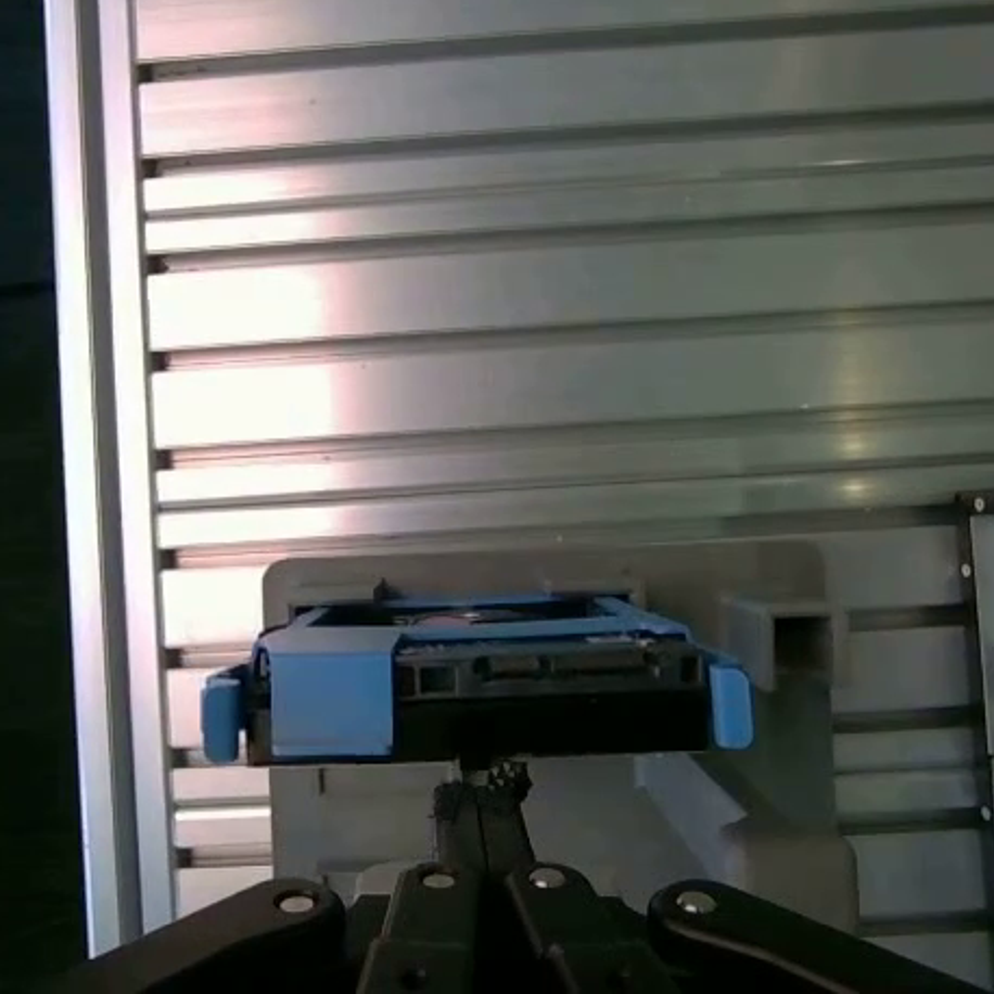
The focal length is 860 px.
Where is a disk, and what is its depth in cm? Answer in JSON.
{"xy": [480, 693], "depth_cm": 18.6}
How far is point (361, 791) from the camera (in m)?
0.33
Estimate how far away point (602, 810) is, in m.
0.33
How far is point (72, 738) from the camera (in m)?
1.16
